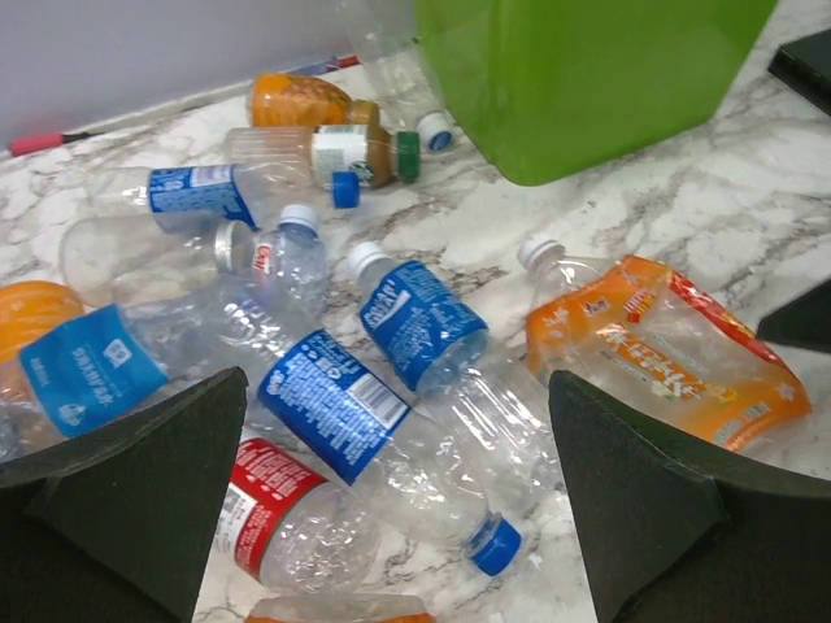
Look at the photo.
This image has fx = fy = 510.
### My fingers vs the label at (333, 403): how far apart, left to right? Tell me briefly.
Approximately 41 mm to the left.

### How far should the hand move laterally to line up with the bottle at (474, 388)? Answer in a sentence.
That's 41 mm to the right.

### What's the depth to the bottle at (474, 388)? Tell me briefly.
320 mm.

### How far should I advance the hand so its fingertips are level with the label at (333, 403)? Tell me briefly.
64 mm ahead.

